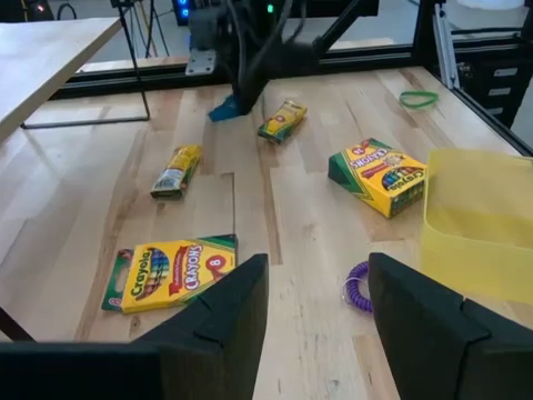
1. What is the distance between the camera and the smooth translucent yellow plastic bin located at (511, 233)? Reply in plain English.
Close to 14.0 inches.
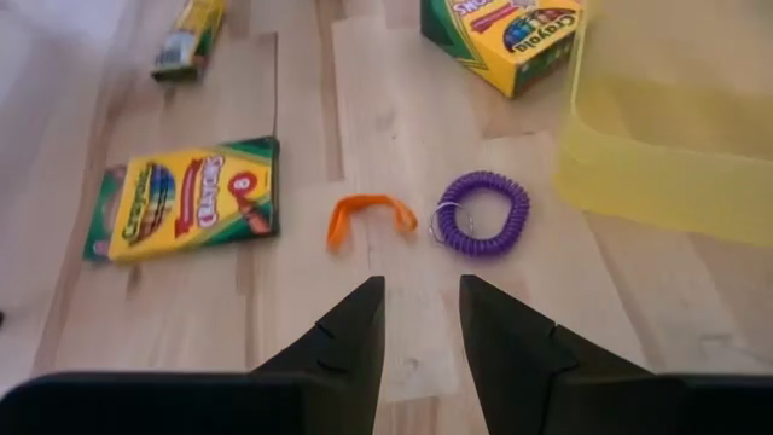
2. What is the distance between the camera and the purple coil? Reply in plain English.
Close to 8.9 inches.
